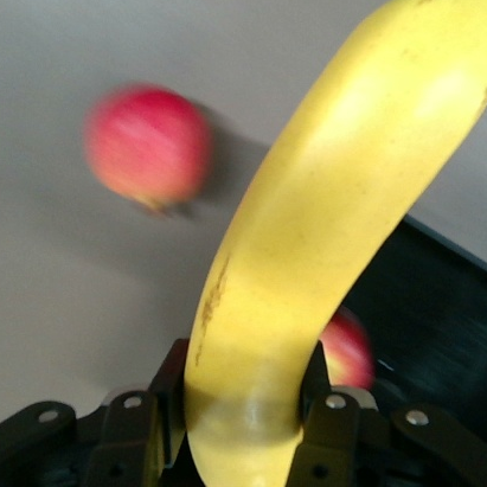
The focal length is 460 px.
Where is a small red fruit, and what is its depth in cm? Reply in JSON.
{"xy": [149, 146], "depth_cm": 28.0}
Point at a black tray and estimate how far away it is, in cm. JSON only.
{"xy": [485, 356], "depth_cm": 38.3}
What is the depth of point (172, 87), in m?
0.340
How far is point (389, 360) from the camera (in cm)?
38.6
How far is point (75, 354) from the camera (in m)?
0.394
